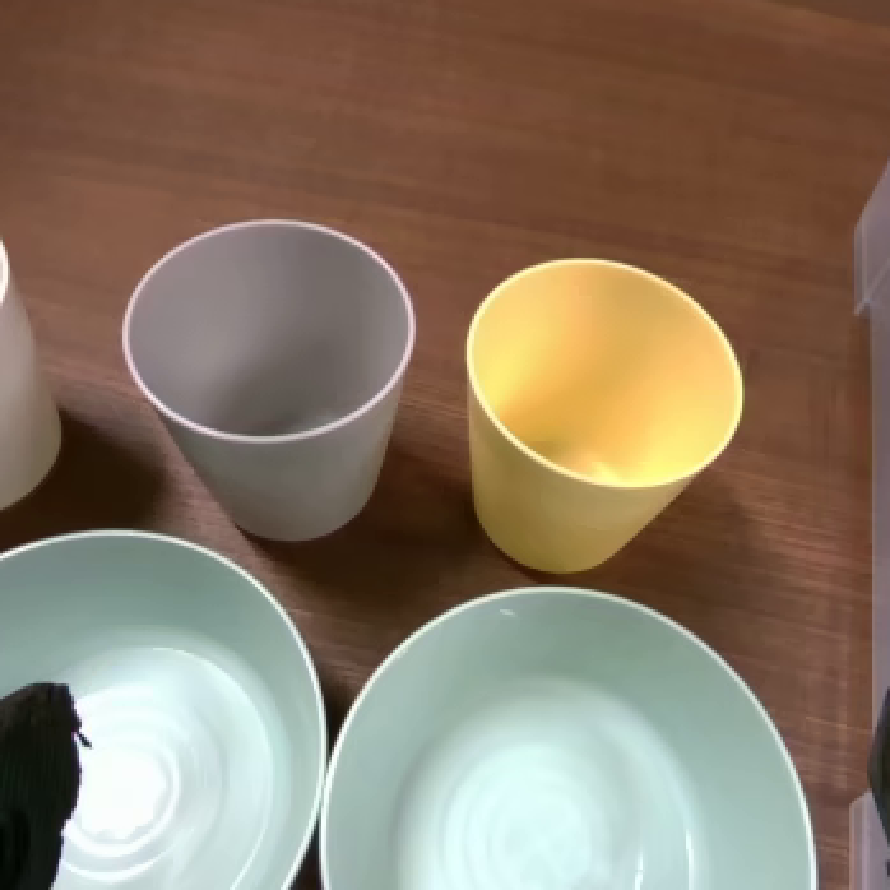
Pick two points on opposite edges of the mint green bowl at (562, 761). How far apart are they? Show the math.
Actual size ≈ 11.3 cm
Opposite edges: (340, 738), (779, 738)
Size in the image = 779 - 340 = 439 px
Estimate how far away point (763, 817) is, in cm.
21.5
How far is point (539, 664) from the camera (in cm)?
25.2
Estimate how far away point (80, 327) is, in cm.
31.9
